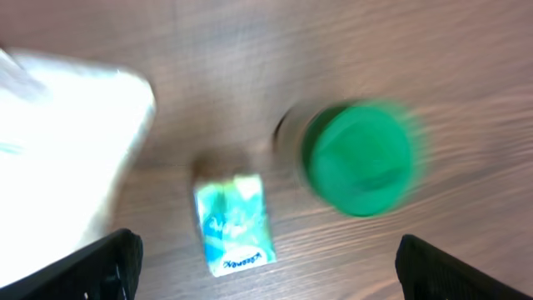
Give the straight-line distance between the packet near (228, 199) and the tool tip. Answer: Close to 10.5 cm.
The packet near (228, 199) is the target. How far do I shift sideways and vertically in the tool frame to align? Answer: Go 2.7 cm left and 4.6 cm down.
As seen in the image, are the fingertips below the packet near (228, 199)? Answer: Yes.
